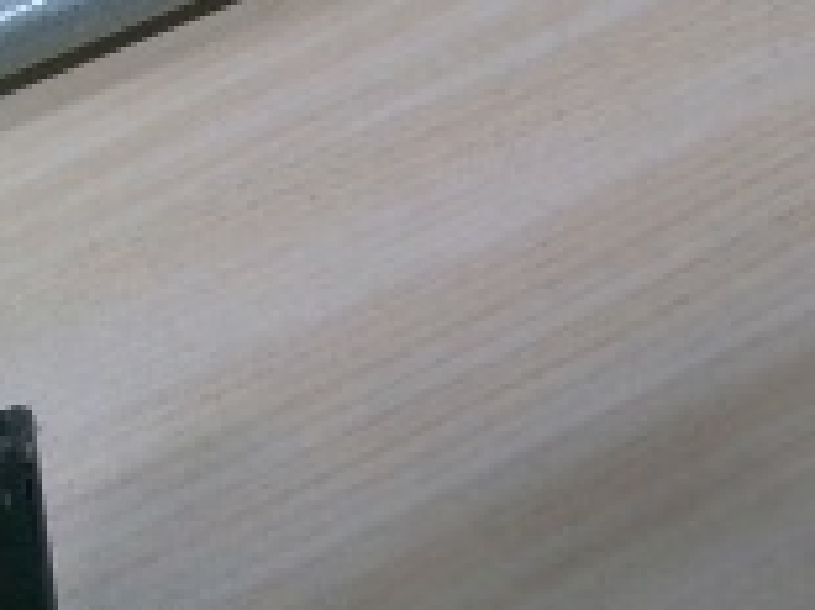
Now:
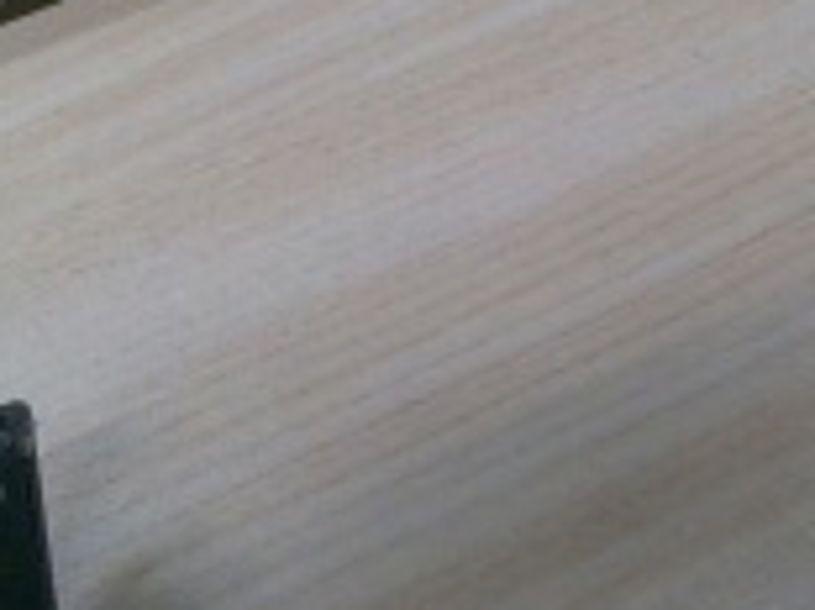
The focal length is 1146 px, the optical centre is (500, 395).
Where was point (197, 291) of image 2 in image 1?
[197, 320]
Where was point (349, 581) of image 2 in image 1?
[328, 566]
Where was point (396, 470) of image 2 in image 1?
[369, 472]
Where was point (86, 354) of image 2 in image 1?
[102, 375]
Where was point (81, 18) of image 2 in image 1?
[96, 80]
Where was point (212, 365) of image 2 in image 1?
[211, 383]
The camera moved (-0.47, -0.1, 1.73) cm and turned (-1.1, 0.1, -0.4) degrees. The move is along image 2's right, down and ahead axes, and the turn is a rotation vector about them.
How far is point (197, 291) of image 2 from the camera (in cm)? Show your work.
Same point in image 1: (197, 320)
Lens distortion: small
Without the rotation = (197, 320) rotated by (1.1, -0.1, 0.4) degrees = (195, 296)
Shift in y = 296 - 291 = 5 px, too small to triangulate
Depth by eye ≈ 11.3 cm
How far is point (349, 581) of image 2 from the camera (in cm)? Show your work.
Same point in image 1: (328, 566)
Lens distortion: small
Without the rotation = (328, 566) rotated by (1.1, -0.1, 0.4) degrees = (325, 542)
Shift in y = 542 - 581 = -39 px
Pixels from centre = 542 - 395 = 147 px
Depth = (focal length × move down - pixels from centre × move ahead) / shift = (1146 × (-0.1) - 147 × 1.73) / (-39) = (-114.6 - 254.31) / (-39) = -368.91 / (-39) = 9.5 cm
